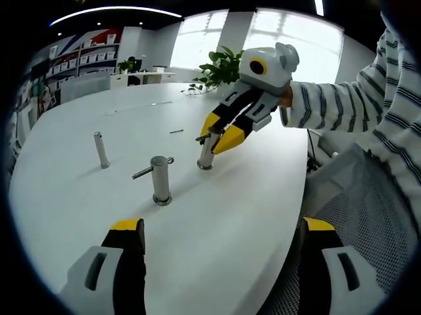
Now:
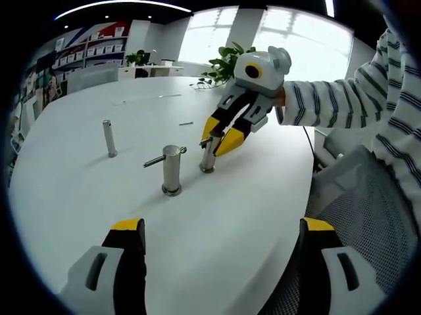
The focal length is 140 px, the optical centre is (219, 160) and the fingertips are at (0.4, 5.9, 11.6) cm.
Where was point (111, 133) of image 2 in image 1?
[102, 145]
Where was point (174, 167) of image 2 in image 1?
[163, 177]
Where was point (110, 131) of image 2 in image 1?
[101, 143]
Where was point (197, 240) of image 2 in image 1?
[191, 247]
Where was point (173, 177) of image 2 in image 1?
[163, 187]
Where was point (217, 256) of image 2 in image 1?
[213, 262]
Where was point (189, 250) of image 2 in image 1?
[183, 257]
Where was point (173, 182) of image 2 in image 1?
[163, 191]
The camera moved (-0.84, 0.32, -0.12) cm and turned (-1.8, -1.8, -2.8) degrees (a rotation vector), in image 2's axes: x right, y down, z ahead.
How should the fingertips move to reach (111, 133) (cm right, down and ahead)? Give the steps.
In image 1: (102, 145)
Lens distortion: too large to triangulate
Depth ≈ 16.7 cm
Right of the camera ≈ -16.9 cm
Down from the camera ≈ -4.2 cm
From the fingertips = (right, down, depth) − fingertips = (-16.9, -4.2, 16.7) − (0.4, 5.9, 11.6) = (-17.3, -10.1, 5.1) cm
Between the fingers? no
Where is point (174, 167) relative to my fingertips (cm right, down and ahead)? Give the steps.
In image 1: (163, 177)
Lens distortion: small
Without the rotation = (163, 177) rotated by (1.8, 1.8, 2.8) degrees = (168, 170)
Disparity in x = 168 − 174 = -6 px, too small to triangulate
Depth ≈ 14.4 cm
Right of the camera ≈ -4.8 cm
Down from the camera ≈ 0.7 cm
From the fingertips = (right, down, depth) − fingertips = (-4.8, 0.7, 14.4) − (0.4, 5.9, 11.6) = (-5.2, -5.2, 2.8) cm
Between the fingers? no
